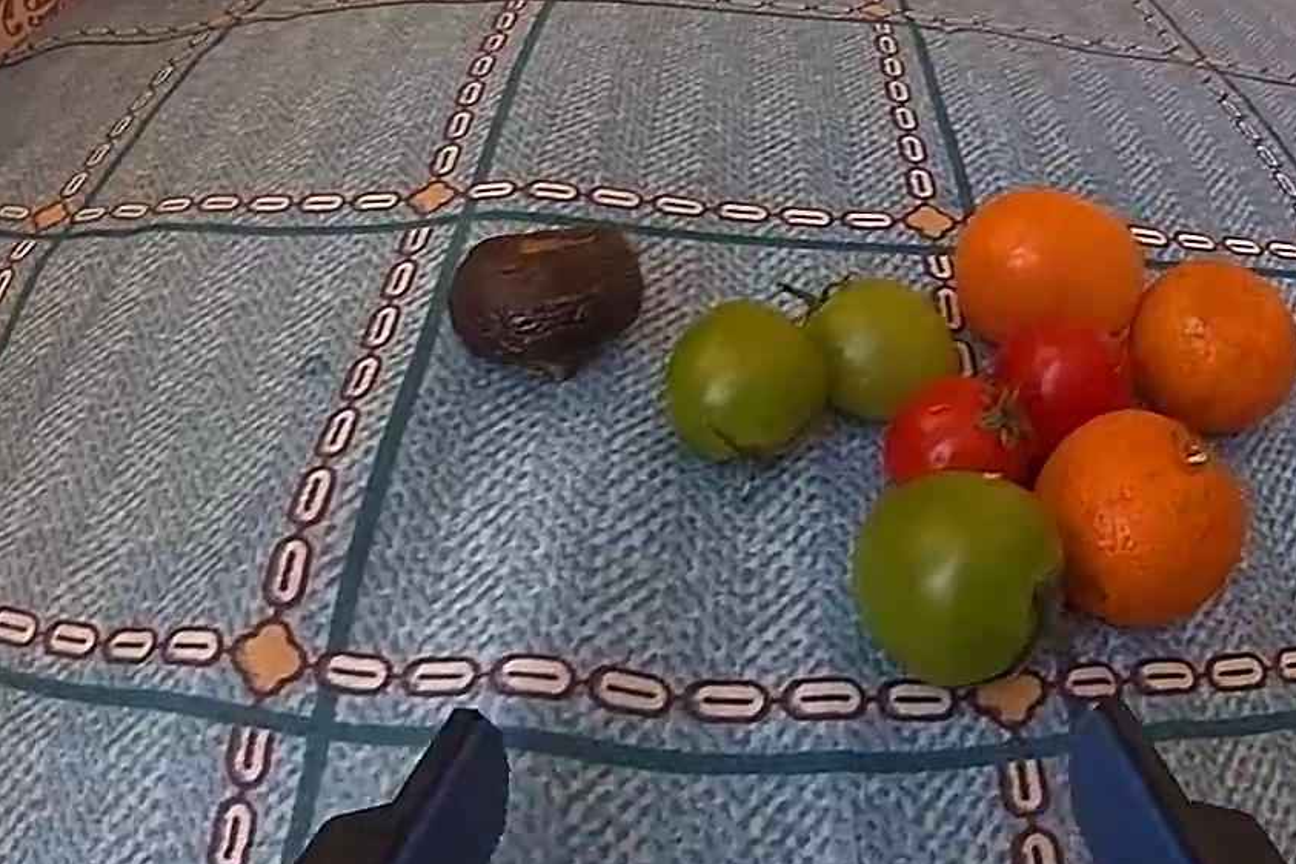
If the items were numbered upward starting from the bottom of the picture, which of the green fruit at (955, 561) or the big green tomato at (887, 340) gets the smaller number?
the green fruit

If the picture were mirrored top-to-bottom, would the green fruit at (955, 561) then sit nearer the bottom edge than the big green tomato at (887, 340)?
no

